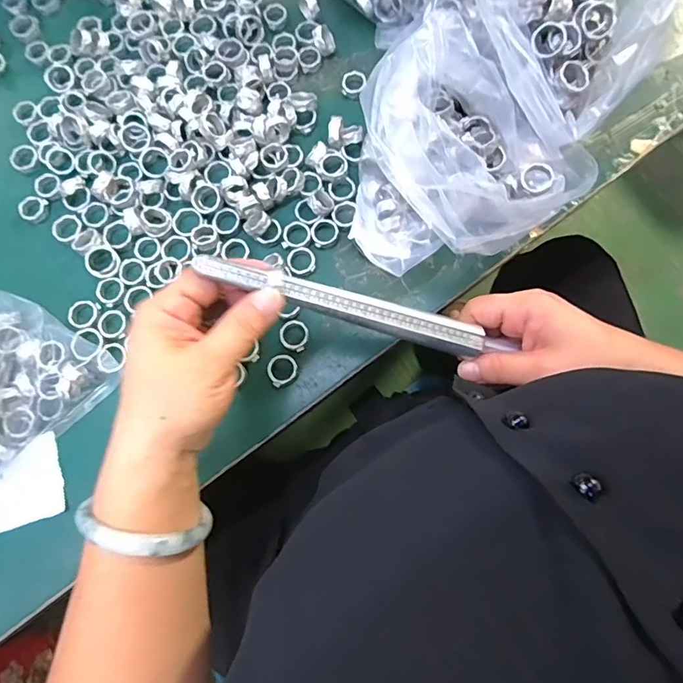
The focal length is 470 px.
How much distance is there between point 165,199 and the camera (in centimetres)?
36.4

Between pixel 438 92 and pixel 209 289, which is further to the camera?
pixel 438 92

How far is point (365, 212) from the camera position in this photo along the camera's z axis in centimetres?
35.1

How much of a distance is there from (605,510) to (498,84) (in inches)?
10.55

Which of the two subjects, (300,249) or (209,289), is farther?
(300,249)

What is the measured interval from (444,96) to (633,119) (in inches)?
6.24

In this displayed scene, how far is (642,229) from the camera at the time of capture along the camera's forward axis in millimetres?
1089

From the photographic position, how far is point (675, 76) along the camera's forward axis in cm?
36.1

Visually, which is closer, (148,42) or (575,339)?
(575,339)

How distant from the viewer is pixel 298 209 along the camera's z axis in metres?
0.353

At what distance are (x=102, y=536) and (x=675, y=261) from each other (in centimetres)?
124.8

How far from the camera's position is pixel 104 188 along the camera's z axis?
13.99 inches

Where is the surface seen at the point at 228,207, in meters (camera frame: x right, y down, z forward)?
(-0.087, -0.103, 0.358)

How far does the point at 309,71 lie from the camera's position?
15.21 inches

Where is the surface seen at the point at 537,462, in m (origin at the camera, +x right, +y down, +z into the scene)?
(0.077, 0.047, 0.188)

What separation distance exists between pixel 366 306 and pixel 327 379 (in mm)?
80

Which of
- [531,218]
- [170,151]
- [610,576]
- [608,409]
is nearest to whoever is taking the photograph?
[610,576]

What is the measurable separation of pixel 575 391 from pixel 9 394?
35.3 centimetres

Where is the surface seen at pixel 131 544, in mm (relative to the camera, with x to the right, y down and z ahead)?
(-103, 99, 234)

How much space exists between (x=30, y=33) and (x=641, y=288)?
1.173 meters

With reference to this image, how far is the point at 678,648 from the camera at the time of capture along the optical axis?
13.2 centimetres

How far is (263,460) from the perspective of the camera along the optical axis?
457mm

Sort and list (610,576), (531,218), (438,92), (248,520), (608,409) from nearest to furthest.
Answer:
(610,576), (608,409), (531,218), (438,92), (248,520)
